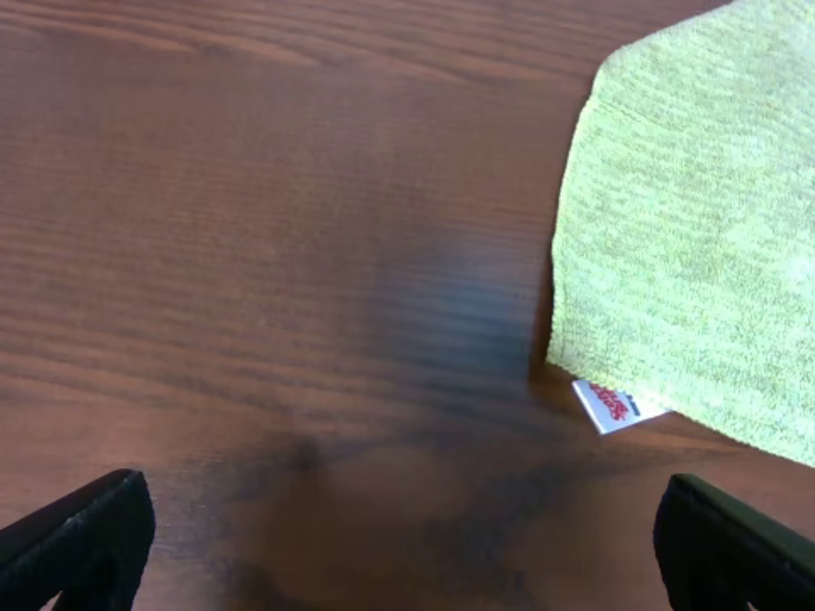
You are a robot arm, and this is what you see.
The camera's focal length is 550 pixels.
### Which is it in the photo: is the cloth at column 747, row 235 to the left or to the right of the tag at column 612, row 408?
Right.

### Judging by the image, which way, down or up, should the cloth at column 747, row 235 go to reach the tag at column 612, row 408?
Down.

